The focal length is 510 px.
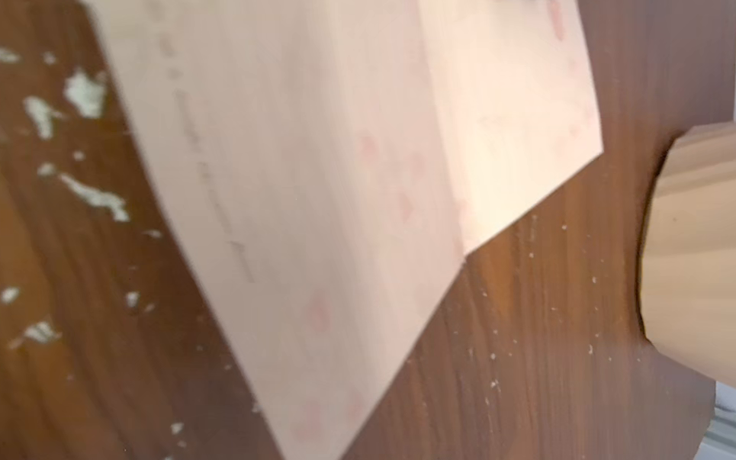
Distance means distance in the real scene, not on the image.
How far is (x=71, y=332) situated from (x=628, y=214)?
32.1 cm

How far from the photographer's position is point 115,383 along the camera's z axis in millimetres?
128

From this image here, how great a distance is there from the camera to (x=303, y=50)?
143 millimetres

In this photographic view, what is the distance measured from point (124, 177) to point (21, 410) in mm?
53

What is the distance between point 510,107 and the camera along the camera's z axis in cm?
22.0

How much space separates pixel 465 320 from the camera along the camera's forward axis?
22.0cm

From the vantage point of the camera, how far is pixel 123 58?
0.118m

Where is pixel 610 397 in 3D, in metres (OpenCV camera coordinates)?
(0.170, 0.109, 0.361)

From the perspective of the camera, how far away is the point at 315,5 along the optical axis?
0.472 feet

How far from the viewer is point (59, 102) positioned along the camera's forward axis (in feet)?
0.366

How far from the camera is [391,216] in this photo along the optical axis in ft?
0.588

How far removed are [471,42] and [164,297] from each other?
139mm

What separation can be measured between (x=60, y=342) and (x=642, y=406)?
0.431m

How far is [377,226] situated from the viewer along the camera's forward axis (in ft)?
0.576

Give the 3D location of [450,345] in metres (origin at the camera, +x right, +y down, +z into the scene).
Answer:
(0.035, 0.045, 0.216)

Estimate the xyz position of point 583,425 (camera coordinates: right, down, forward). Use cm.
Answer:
(13.9, 11.7, 33.1)

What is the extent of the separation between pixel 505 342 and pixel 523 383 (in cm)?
3.2

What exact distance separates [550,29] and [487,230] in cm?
9.1

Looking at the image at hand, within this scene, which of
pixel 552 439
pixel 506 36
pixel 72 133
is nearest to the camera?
pixel 72 133

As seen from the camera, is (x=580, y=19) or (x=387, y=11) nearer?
(x=387, y=11)

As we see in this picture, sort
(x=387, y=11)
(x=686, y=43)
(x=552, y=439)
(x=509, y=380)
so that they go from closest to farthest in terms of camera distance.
1. (x=387, y=11)
2. (x=509, y=380)
3. (x=552, y=439)
4. (x=686, y=43)

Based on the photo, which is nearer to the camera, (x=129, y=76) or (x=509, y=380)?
(x=129, y=76)

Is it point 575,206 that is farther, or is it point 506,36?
point 575,206
